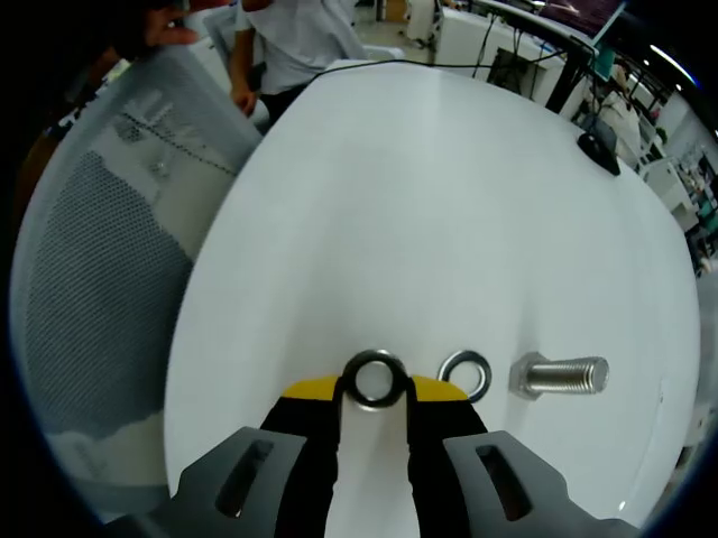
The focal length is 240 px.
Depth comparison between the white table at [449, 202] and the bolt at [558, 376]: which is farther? white table
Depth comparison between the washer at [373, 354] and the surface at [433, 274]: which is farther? surface at [433, 274]
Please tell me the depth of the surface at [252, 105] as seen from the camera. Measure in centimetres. 41.9
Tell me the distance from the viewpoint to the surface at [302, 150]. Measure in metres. 0.192
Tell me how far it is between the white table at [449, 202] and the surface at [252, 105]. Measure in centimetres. 54.9
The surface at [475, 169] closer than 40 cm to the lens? yep
